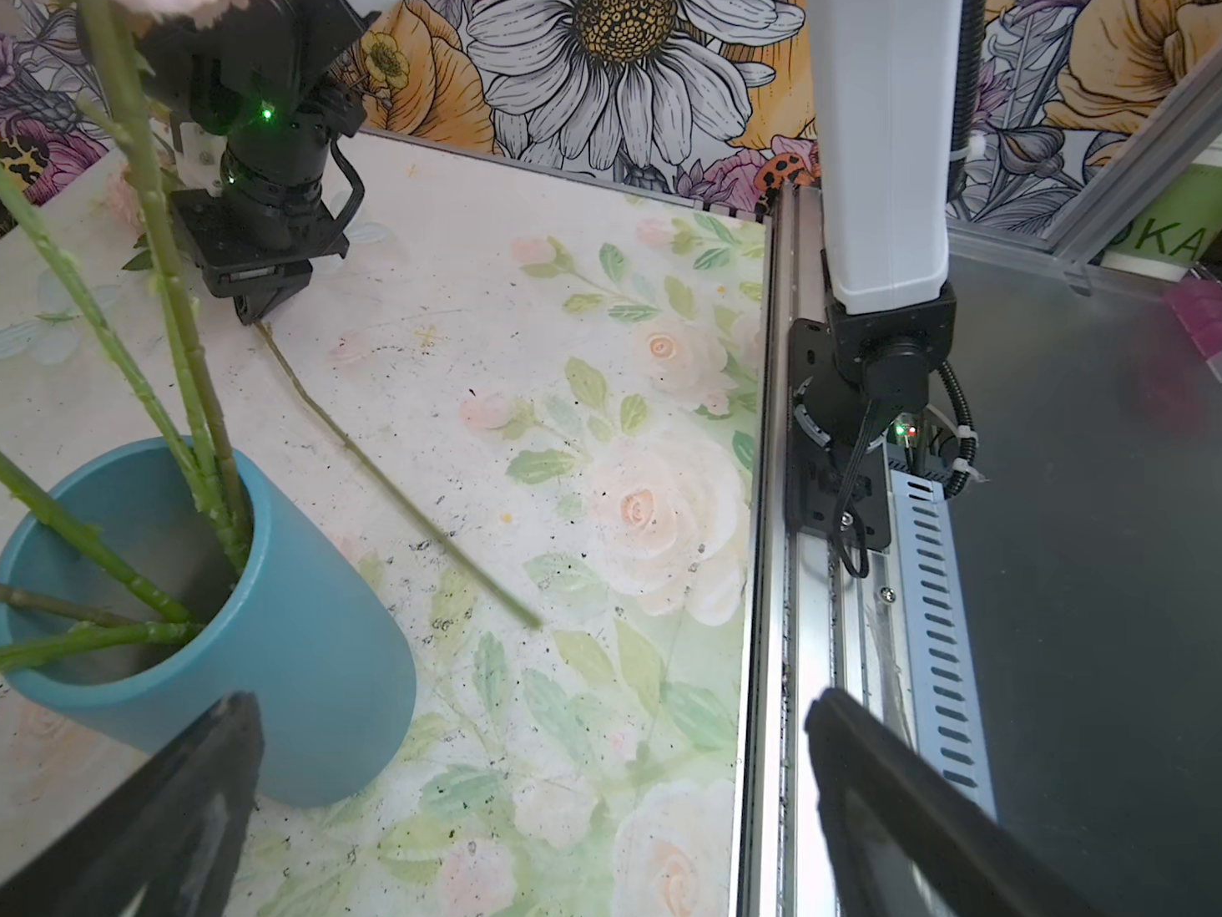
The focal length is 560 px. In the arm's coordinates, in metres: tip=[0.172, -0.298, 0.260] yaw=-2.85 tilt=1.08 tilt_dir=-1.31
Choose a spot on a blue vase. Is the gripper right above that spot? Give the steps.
Blue vase: at (303, 641)
Where the gripper would land: (511, 798)
Error right in the image ≈ -0.071 m
Error up in the image ≈ 0.033 m
Image right, in the arm's axes = (cos(yaw), sin(yaw)) = (cos(-2.85), sin(-2.85)) = (-0.958, -0.287)
Image up, in the arm's axes = (-sin(yaw), cos(yaw)) = (0.287, -0.958)
Move = error right * image right + error up * image up = -0.071 * (-0.958, -0.287) + 0.033 * (0.287, -0.958) = (0.077, -0.011) m
New position = tip + move = (0.172, -0.298) + (0.077, -0.011) = (0.249, -0.309) m
Length of the move = sqrt(0.077^2 + (-0.011)^2) = 0.078 m
Lined up (within 0.02 m)? 0.078 >= 0.02, so no
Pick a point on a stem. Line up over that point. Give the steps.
Stem: at (526, 614)
Where the gripper would land: (511, 798)
Error right in the image ≈ 0.007 m
Error up in the image ≈ 0.093 m
Image right, in the arm's axes = (cos(yaw), sin(yaw)) = (cos(-2.85), sin(-2.85)) = (-0.958, -0.287)
Image up, in the arm's axes = (-sin(yaw), cos(yaw)) = (0.287, -0.958)
Move = error right * image right + error up * image up = 0.007 * (-0.958, -0.287) + 0.093 * (0.287, -0.958) = (0.020, -0.091) m
New position = tip + move = (0.172, -0.298) + (0.020, -0.091) = (0.192, -0.389) m
Length of the move = sqrt(0.020^2 + (-0.091)^2) = 0.093 m
Already lined up (within 0.02 m)? 0.093 >= 0.02, so no
